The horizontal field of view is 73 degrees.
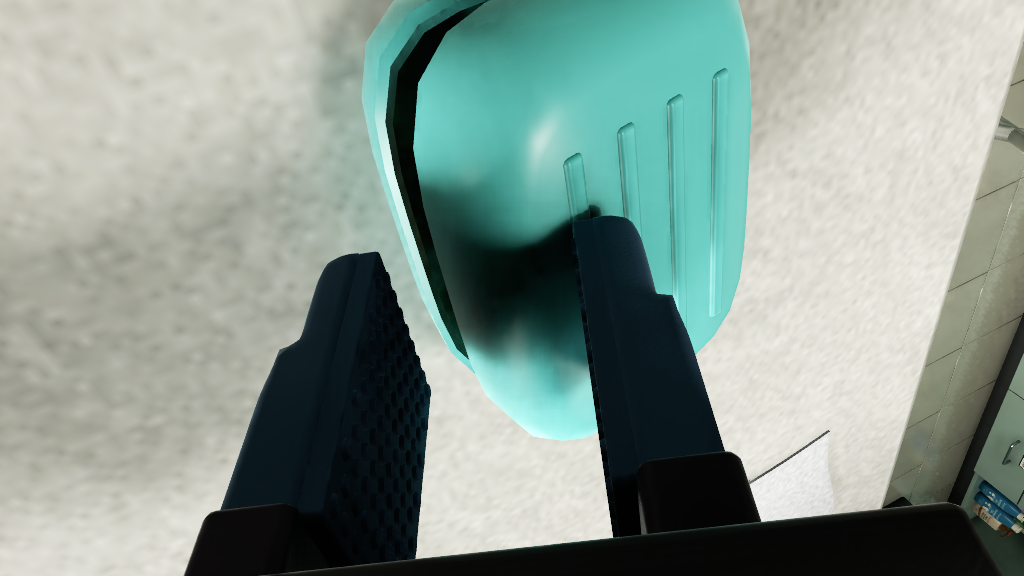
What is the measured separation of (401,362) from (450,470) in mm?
118

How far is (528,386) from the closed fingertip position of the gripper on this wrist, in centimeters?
1.7

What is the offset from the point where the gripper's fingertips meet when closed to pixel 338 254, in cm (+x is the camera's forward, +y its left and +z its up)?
(3.8, 3.9, 1.3)

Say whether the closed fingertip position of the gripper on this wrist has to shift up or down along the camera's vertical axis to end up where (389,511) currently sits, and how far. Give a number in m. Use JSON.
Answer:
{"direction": "down", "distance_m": 0.029}

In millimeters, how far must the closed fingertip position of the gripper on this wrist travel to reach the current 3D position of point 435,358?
73

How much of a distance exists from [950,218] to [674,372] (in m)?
0.241

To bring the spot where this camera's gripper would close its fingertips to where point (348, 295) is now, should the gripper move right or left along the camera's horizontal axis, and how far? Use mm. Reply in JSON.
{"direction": "left", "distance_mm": 23}

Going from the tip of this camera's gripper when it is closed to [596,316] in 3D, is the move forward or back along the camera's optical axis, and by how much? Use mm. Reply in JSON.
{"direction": "back", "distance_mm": 33}

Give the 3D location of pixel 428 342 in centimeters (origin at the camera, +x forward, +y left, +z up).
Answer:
(19.6, 2.3, -1.5)

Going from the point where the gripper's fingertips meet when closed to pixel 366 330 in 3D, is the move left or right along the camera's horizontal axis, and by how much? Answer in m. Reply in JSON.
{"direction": "left", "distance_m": 0.019}

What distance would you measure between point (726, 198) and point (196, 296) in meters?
0.120

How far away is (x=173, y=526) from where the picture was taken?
19.4 cm

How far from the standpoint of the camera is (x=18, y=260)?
0.459ft

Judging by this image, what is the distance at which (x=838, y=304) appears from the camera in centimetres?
27.2

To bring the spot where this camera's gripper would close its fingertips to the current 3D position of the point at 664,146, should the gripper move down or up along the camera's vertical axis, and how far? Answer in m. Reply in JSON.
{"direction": "up", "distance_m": 0.030}

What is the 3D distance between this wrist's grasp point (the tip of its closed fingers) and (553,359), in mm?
14

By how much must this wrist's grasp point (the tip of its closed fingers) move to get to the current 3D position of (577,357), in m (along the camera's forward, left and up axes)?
(0.006, -0.016, -0.009)

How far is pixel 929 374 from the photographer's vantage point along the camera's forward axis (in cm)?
237.1

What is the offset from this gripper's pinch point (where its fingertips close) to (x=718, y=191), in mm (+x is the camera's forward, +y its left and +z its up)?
(9, -45, 25)

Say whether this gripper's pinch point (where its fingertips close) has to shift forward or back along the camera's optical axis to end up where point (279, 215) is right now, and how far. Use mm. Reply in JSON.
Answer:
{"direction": "forward", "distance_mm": 26}
